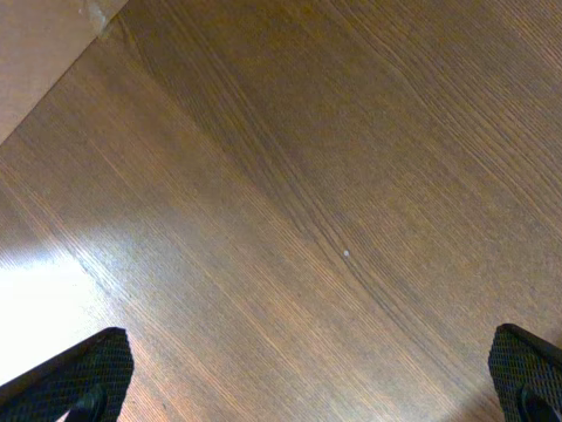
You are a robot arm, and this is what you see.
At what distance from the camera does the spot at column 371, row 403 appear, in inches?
14.4
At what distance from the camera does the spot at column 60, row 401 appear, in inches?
2.9
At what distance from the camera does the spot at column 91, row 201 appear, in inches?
16.7
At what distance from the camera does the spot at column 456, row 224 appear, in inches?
13.7
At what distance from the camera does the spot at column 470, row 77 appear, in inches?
13.5
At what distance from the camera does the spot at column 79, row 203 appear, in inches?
16.8
